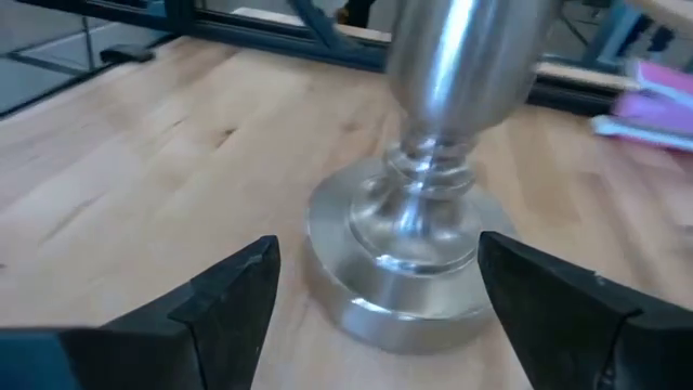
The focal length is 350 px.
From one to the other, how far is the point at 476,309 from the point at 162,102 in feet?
1.122

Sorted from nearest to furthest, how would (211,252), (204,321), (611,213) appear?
(204,321) < (211,252) < (611,213)

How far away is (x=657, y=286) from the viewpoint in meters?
0.249

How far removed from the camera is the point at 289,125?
1.153ft

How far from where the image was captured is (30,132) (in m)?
0.296

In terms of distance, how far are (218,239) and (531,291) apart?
0.203 meters

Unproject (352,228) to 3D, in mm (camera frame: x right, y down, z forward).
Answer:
(5, 18, 205)

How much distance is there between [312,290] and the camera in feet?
0.704

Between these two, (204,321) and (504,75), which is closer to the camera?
(204,321)

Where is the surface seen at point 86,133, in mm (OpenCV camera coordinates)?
(-224, -55, 303)

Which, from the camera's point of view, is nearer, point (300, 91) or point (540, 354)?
point (540, 354)

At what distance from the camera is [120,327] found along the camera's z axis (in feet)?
0.185

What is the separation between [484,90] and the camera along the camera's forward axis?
0.141m

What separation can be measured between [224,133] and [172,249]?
13.6cm

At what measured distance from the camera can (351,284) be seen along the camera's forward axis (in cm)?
18.9

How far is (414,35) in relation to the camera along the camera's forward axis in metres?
0.139

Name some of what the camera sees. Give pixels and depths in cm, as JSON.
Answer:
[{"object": "lamp stand", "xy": [428, 218], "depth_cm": 19.4}]

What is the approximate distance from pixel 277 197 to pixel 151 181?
9.8cm
